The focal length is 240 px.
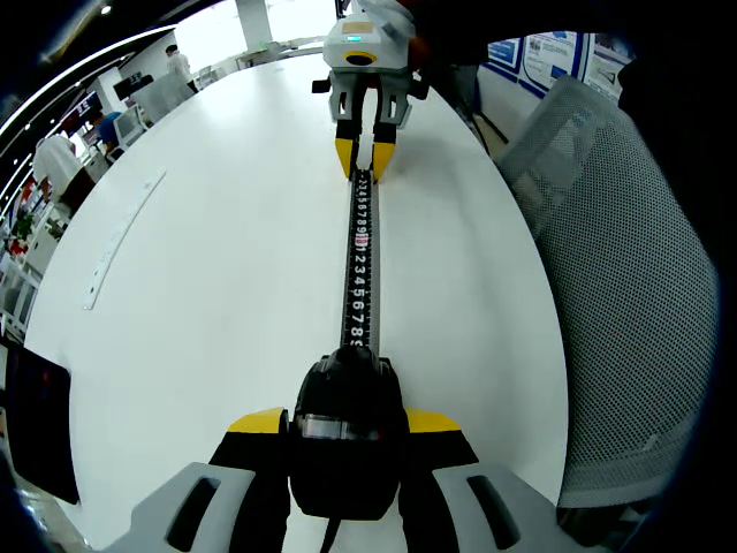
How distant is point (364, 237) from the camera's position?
21.5 cm

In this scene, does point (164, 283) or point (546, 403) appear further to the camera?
point (164, 283)

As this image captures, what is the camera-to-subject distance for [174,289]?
20.7cm

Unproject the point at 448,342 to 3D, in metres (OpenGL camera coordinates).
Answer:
(0.071, -0.038, -0.173)

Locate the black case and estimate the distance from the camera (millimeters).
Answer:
[346,419], 75 millimeters

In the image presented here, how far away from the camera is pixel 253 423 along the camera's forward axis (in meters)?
0.09

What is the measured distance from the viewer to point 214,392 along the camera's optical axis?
161mm

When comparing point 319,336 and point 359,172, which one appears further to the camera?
point 359,172

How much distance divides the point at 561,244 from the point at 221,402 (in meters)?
0.38

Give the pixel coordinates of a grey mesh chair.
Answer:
[633,288]

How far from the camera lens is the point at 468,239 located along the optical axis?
216 mm

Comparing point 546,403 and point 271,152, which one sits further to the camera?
point 271,152

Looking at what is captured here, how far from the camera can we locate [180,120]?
544 mm

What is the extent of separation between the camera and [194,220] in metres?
0.25

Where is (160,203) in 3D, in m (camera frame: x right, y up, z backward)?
(-0.313, 0.144, -0.286)

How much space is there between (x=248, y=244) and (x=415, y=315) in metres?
0.17

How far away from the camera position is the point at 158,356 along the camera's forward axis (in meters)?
0.17

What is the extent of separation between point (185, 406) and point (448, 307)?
0.770ft

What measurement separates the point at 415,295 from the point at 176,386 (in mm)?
221
